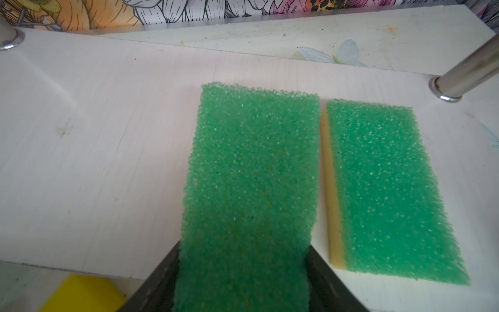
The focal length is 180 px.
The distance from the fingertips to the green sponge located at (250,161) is 4.6 centimeters.
